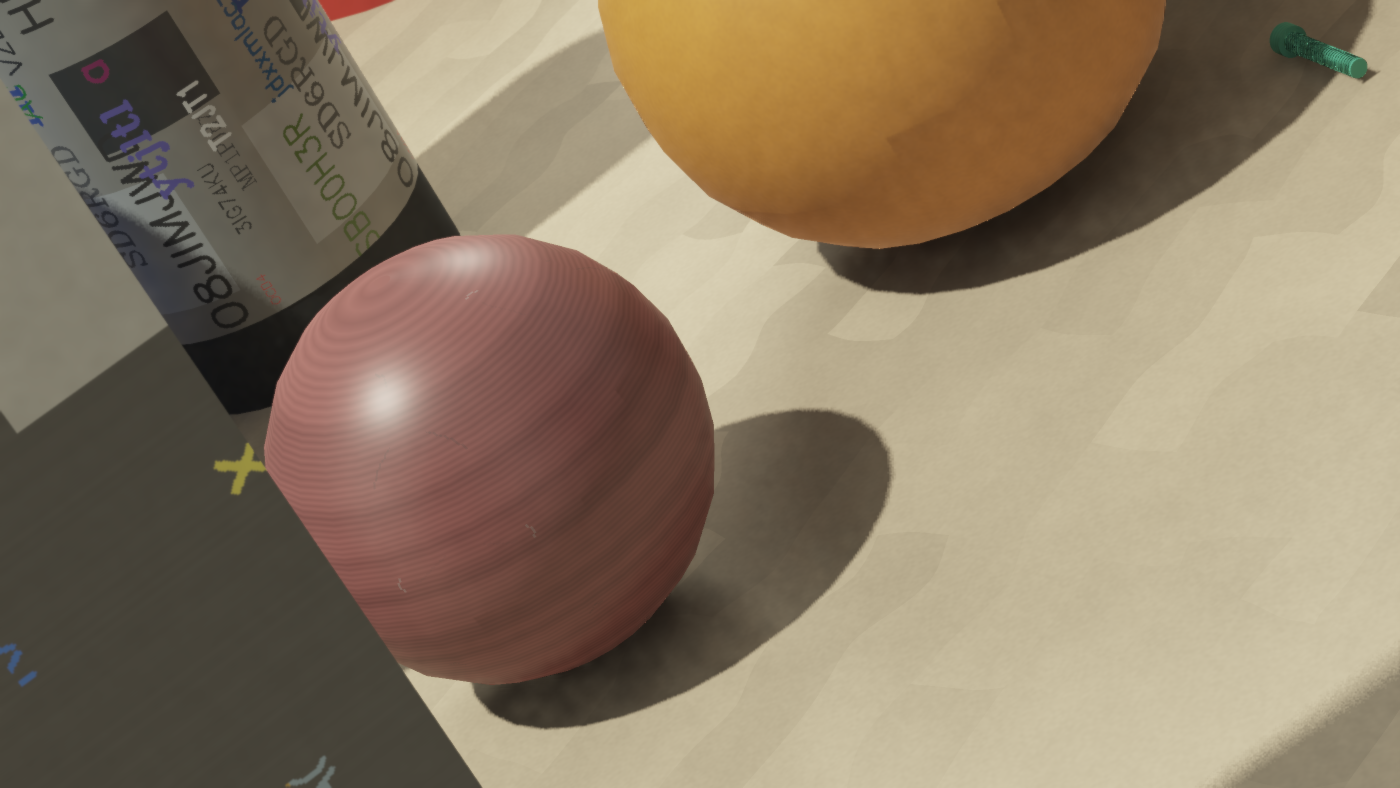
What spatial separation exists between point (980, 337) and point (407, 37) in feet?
0.740

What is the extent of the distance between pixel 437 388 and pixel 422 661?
0.037m

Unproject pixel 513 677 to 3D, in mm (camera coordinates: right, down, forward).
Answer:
(-23, 35, 390)

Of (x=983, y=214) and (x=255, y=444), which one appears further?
(x=255, y=444)

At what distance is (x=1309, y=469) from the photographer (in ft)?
1.197

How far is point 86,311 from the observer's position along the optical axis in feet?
0.682

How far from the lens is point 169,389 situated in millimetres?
212

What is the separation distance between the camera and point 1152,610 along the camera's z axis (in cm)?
35.7

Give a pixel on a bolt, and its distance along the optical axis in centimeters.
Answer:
[1315,50], 43.6 centimeters

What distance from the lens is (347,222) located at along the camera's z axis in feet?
1.646

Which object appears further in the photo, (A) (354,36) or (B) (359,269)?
(A) (354,36)

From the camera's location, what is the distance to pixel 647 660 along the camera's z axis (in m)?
0.398

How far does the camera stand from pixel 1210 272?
0.409 meters

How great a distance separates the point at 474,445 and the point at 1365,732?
109 mm

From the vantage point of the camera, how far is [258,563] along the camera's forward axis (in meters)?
0.218

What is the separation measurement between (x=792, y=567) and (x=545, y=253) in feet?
0.169

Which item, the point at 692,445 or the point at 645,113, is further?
the point at 645,113

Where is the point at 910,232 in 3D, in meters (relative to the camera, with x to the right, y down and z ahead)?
(0.029, -0.022, 0.431)
